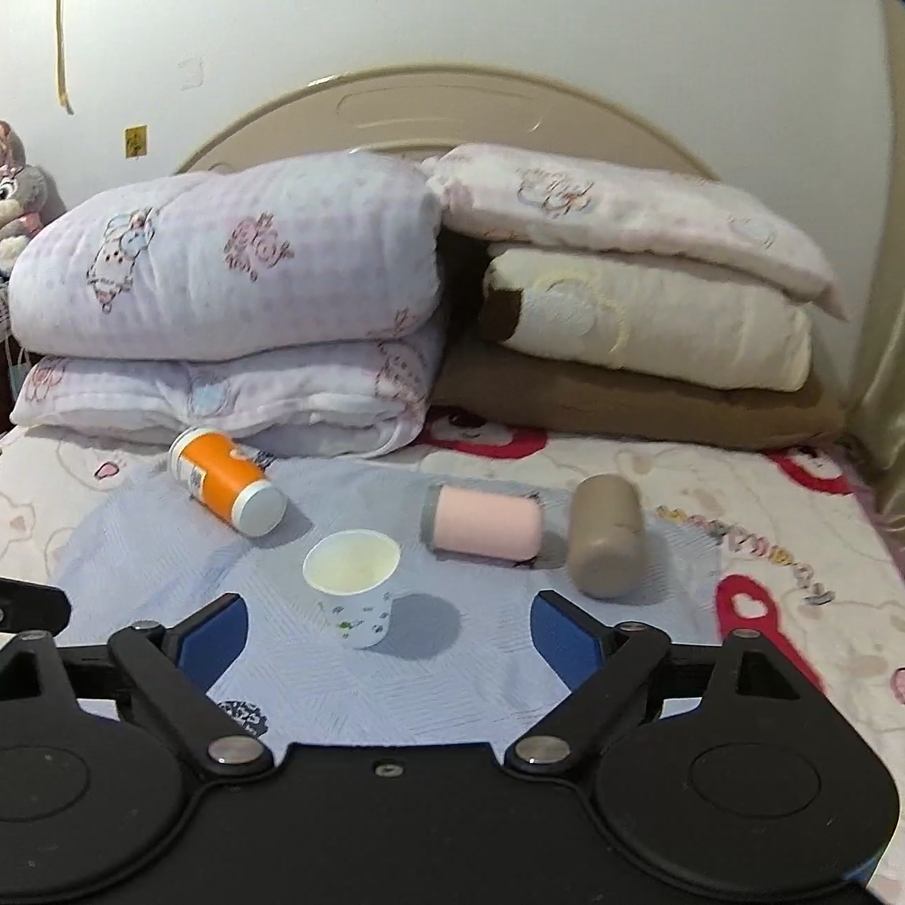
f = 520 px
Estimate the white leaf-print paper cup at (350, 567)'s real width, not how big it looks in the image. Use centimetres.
6.6 centimetres
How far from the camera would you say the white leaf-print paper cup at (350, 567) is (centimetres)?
39.3 centimetres
